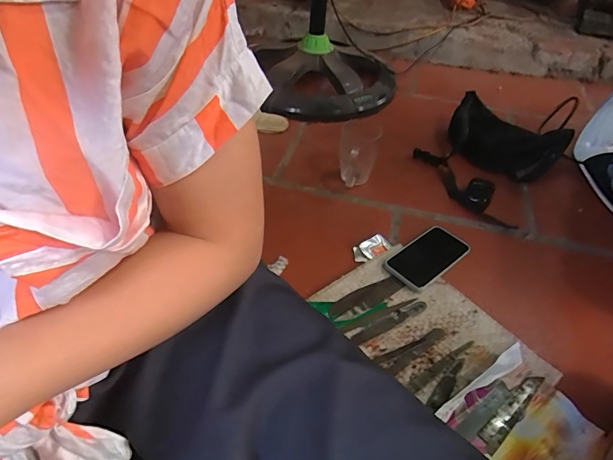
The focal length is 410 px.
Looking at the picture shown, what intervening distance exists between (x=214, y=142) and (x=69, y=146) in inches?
2.96

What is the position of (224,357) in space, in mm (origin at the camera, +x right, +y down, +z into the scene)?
(-62, 97, 309)

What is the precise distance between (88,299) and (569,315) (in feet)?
2.244

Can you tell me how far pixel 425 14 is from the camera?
53.26 inches

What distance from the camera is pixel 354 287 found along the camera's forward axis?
64.9cm

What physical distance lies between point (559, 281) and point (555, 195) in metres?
0.217

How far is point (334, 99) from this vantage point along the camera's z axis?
1030mm

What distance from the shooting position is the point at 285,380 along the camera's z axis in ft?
0.946

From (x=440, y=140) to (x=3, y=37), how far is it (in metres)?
0.910

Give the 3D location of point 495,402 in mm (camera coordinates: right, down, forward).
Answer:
(245, 224, 530)

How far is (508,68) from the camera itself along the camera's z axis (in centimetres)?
121.5

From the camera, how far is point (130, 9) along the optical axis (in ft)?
0.567

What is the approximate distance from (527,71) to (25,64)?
4.584 feet

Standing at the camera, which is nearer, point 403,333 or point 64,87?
point 64,87

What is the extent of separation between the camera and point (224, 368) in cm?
30.4

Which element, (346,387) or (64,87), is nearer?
(64,87)

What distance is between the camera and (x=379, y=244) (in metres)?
0.719

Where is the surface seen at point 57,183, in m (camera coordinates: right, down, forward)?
(-0.111, -0.021, 0.183)

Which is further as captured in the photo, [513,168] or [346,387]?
[513,168]

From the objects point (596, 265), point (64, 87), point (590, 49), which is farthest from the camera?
point (590, 49)

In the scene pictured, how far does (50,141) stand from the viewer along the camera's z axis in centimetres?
17.8

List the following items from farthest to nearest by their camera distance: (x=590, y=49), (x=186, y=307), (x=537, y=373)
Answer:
(x=590, y=49) > (x=537, y=373) > (x=186, y=307)

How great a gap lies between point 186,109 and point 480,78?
47.90 inches
